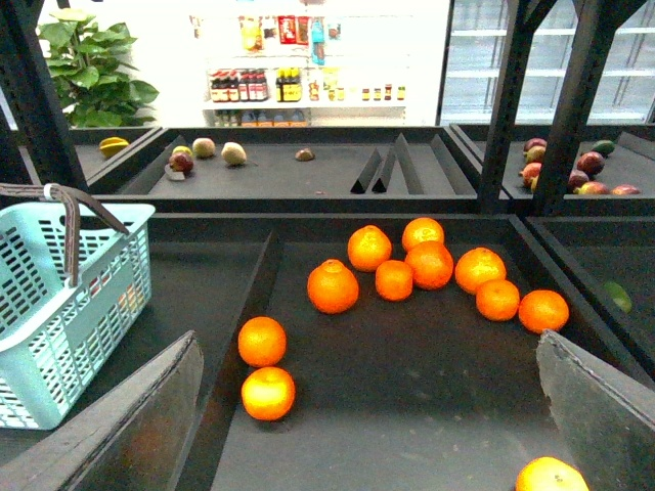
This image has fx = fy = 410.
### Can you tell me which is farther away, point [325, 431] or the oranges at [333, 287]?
the oranges at [333, 287]

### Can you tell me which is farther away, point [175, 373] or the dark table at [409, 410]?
the dark table at [409, 410]

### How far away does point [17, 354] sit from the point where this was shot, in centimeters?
around 45.4cm

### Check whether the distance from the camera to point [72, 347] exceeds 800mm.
no

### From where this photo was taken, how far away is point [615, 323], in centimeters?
around 64.2cm

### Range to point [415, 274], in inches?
around 32.0in

